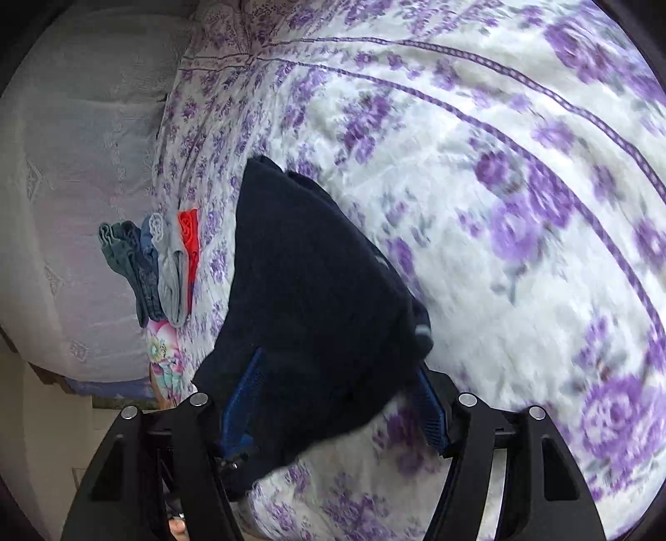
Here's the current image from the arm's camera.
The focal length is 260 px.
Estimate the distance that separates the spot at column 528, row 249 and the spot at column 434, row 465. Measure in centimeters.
11.8 cm
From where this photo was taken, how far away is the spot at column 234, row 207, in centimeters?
33.2 cm
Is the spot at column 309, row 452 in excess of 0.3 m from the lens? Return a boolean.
False
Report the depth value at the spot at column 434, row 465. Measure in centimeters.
10.6 cm
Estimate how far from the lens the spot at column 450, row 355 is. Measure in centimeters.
11.0 cm
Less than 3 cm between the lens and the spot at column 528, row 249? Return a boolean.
False
